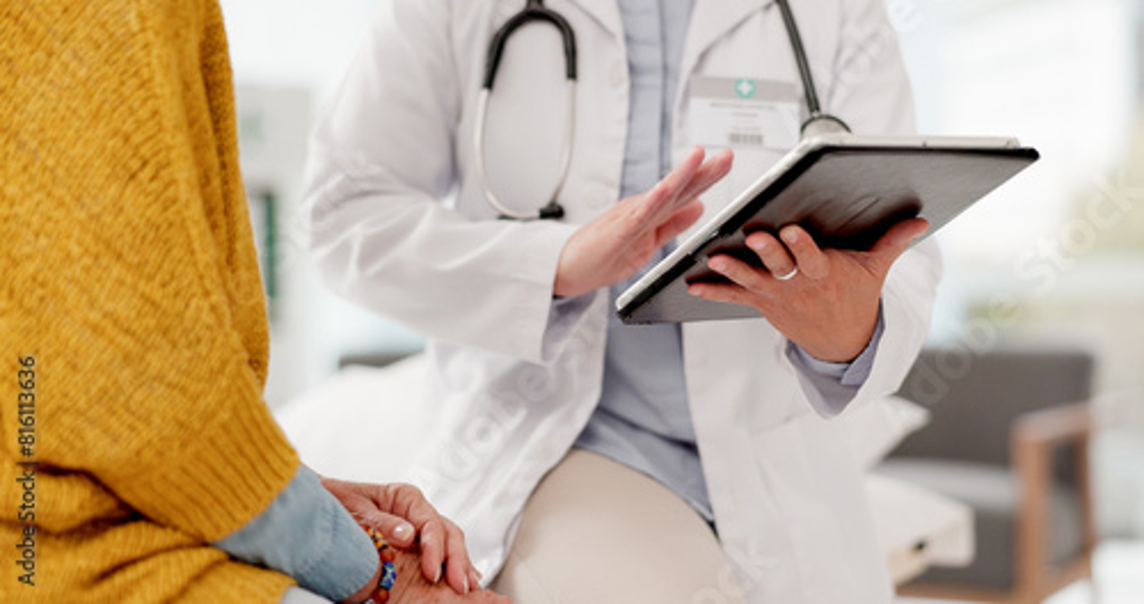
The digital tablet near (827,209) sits 1.003 meters from the camera.
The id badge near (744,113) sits 1.273 meters from the camera.
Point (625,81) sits 1.269 meters from the camera.
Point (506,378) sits 1.274 meters from the camera.
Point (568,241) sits 1.182 meters from the camera.
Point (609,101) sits 1.268 meters from the camera.
